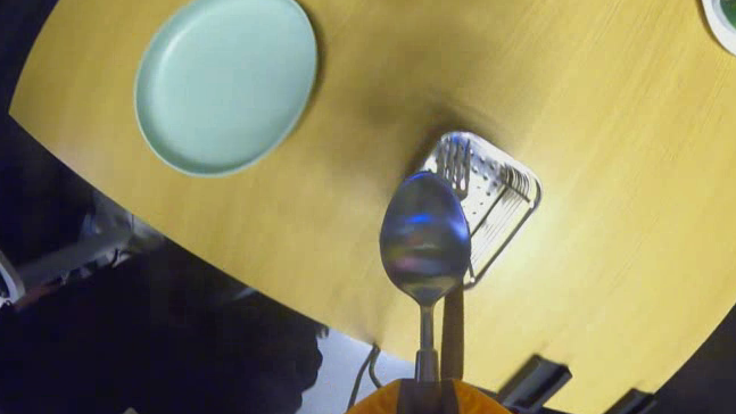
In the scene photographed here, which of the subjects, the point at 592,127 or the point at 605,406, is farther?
the point at 605,406

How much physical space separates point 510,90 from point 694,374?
17.42 inches

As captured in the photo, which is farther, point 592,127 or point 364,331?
point 364,331

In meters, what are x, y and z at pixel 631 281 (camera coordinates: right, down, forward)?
(0.254, 0.080, 0.289)

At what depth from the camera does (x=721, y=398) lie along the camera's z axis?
0.737 feet

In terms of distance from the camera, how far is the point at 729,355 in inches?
9.75

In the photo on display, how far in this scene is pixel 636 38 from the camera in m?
0.244

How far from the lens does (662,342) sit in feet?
0.965

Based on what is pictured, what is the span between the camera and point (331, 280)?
1.118ft

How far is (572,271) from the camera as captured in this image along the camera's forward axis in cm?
29.9

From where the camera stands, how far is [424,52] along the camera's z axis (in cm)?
29.2

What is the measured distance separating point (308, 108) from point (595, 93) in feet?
0.823

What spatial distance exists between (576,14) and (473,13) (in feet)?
0.310

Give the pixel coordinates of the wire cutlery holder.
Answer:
(491, 199)

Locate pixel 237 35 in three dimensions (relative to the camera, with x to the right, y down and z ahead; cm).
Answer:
(-13.3, -18.9, 31.0)

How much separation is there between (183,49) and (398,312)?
372 millimetres

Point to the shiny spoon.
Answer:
(424, 238)

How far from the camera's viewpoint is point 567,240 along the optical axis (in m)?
0.295
